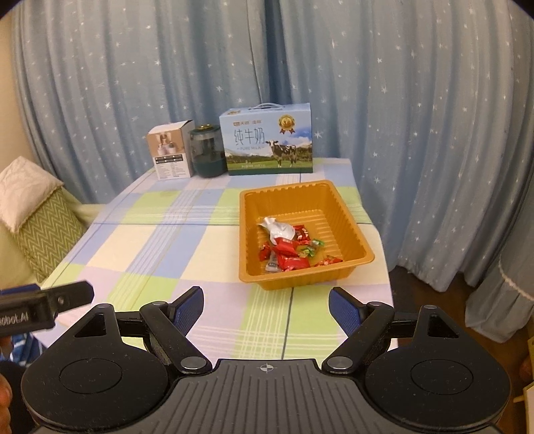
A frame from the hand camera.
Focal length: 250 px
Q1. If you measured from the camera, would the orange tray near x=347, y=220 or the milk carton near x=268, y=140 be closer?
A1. The orange tray.

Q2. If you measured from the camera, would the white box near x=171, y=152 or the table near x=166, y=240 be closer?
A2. The table.

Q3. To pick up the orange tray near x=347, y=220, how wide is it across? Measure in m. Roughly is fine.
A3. 0.22m.

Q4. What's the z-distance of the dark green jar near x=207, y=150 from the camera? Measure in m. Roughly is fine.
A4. 0.78m.

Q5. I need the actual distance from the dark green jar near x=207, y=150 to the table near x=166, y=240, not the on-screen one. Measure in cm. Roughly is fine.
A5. 36cm.

